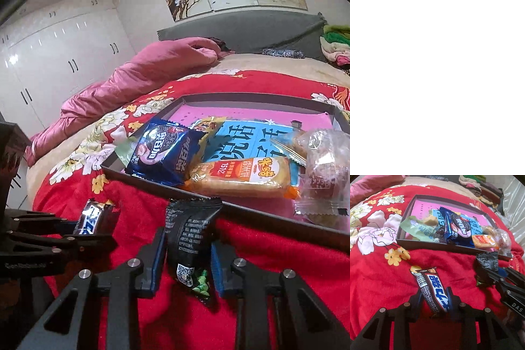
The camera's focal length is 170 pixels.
> Depth ordering question: pixel (180, 209) in front of the black packet at pixel (190, 242) relative to the camera?
1. Yes
2. No
2.
> Quick sanity check: pixel (66, 186) more than 400 millimetres out from the camera?
1. No
2. Yes
1.
> Does the gap between the lens and pixel (277, 75) exceed 700 millimetres?
1. No
2. Yes
1.
> Which is the closer of the two, pixel (79, 123) or pixel (108, 194)?
1. pixel (79, 123)
2. pixel (108, 194)
2.
> how far between the black packet at pixel (190, 242) and pixel (108, 194)
1. 142 millimetres
2. 54 millimetres
3. 87 millimetres
1.
